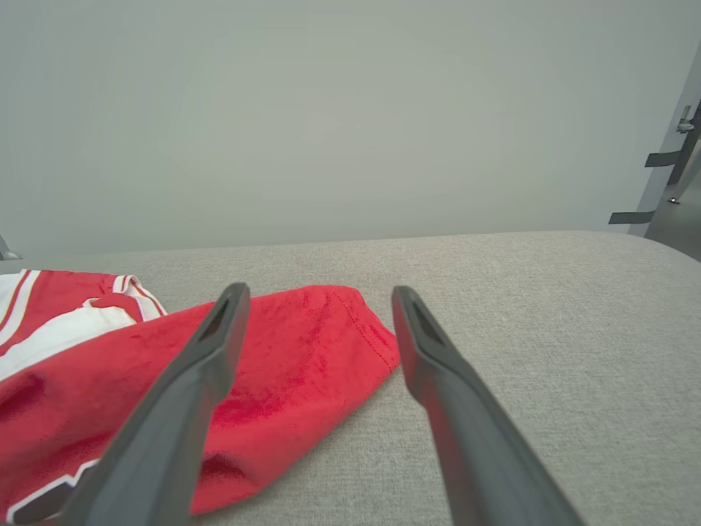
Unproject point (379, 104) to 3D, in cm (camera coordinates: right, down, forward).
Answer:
(4.0, -22.2, 51.0)

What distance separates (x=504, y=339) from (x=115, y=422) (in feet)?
0.804

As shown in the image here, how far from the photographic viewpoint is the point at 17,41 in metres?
0.456

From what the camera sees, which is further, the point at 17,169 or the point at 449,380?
the point at 17,169

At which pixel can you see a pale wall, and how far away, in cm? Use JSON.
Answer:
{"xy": [308, 109], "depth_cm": 51.3}

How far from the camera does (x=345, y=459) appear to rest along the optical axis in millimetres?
187

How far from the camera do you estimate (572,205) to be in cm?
59.1

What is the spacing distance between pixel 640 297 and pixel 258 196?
0.494m

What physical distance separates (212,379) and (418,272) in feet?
0.922

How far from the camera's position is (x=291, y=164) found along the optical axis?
0.557 meters

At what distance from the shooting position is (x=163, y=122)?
522 millimetres

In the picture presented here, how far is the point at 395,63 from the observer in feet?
1.577

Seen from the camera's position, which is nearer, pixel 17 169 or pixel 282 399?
pixel 282 399

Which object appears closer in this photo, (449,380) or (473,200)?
(449,380)

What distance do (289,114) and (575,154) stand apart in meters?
0.415

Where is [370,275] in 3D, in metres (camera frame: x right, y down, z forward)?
(0.018, 0.011, 0.339)

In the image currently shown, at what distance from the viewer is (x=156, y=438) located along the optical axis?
5.9 centimetres

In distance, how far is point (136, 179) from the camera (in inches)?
22.63
